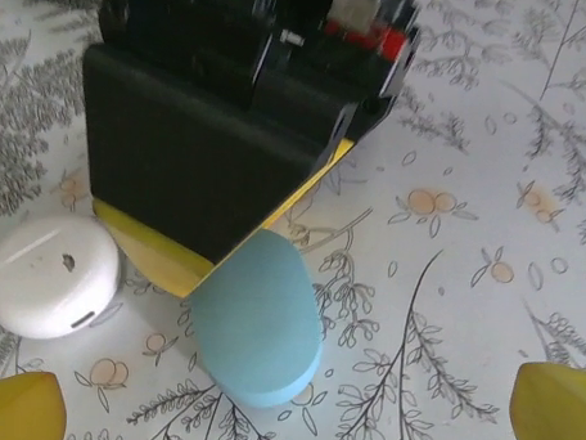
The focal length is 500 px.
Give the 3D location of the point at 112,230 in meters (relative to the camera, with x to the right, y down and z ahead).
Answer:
(-0.045, 0.003, 0.122)

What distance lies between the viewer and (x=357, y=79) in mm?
122

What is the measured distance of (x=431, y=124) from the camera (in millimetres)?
239

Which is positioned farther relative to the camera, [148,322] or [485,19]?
[485,19]

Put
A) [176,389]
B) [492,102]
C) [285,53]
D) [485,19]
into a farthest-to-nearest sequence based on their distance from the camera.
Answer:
[485,19] > [492,102] > [176,389] > [285,53]

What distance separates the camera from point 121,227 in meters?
0.12

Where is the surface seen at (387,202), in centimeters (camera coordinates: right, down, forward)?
(4.0, -0.7, 21.4)

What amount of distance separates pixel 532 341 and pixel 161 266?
134mm

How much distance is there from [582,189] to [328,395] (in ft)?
0.46

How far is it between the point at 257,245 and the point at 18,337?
9.8cm

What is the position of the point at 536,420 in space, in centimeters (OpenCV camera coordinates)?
(4.3, 3.6, 9.1)

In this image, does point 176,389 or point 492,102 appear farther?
point 492,102

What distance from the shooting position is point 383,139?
234 millimetres

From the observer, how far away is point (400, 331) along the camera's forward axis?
0.598ft

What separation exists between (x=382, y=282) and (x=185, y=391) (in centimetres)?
8.2

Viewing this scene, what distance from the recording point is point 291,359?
152 millimetres

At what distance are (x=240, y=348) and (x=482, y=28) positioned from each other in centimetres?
22.8

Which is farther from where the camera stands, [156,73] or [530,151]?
[530,151]

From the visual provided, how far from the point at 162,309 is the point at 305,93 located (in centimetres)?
11.6

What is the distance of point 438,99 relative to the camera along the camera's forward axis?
249 mm

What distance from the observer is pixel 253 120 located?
0.346 feet

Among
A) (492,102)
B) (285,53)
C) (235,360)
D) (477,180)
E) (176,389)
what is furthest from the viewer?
(492,102)

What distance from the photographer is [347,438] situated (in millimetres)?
163
